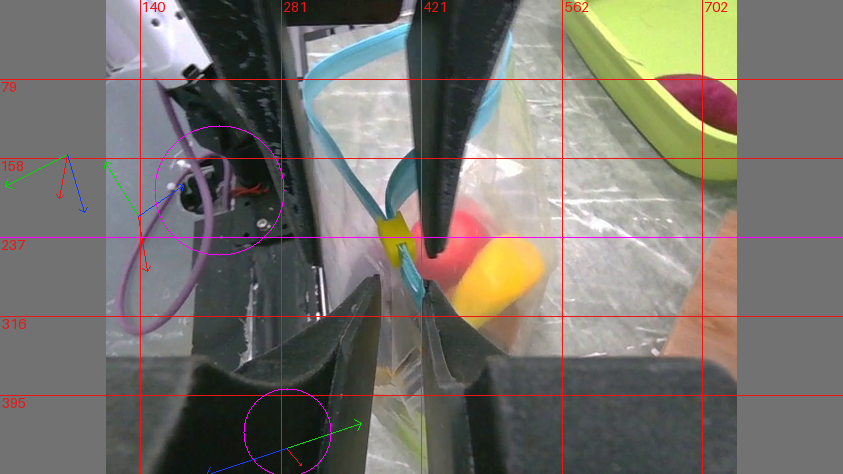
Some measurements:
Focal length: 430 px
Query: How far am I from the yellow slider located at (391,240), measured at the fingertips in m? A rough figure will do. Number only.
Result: 0.02
